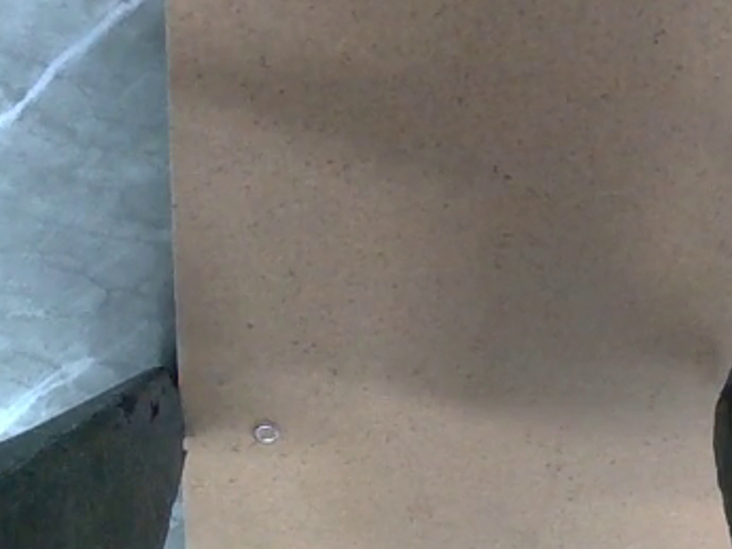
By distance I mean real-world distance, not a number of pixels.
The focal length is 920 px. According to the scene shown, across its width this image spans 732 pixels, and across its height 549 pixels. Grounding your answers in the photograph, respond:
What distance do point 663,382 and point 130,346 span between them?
8.6 cm

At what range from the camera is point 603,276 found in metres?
0.135

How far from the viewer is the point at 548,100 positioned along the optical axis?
11.7cm

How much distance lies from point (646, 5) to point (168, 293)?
0.261 feet

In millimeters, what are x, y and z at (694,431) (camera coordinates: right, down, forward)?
(58, 28, 156)

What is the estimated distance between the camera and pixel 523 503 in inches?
6.65

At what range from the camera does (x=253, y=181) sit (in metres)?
0.127

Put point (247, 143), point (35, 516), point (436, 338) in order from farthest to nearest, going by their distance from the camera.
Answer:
1. point (436, 338)
2. point (247, 143)
3. point (35, 516)

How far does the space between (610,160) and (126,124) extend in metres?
0.064

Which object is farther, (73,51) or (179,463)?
(179,463)

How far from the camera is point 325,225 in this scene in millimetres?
131

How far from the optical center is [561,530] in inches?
6.83

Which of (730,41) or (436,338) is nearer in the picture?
(730,41)

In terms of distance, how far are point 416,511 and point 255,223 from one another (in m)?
0.069

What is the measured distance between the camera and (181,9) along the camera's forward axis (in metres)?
0.112

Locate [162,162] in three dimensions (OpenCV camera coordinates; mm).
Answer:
(-27, -15, 127)

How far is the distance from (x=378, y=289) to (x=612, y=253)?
0.035 m

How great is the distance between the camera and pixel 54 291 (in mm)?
142

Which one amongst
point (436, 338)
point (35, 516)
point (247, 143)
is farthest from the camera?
point (436, 338)

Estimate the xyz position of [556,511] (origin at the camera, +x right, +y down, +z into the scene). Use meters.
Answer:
(0.036, 0.045, 0.170)

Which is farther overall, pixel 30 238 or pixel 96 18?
pixel 30 238

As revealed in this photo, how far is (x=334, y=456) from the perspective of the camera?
0.162 meters
